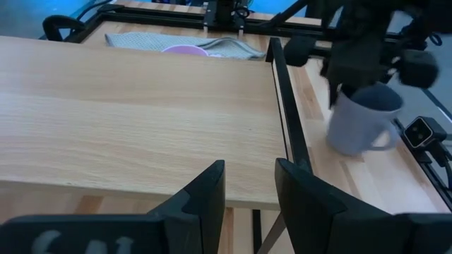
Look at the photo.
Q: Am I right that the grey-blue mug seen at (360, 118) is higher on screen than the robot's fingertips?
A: yes
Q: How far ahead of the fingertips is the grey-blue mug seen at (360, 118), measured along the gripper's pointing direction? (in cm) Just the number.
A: 23.0
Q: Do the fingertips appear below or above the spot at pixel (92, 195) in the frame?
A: above
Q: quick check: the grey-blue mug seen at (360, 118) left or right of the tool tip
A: right
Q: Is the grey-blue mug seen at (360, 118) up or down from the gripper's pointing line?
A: down
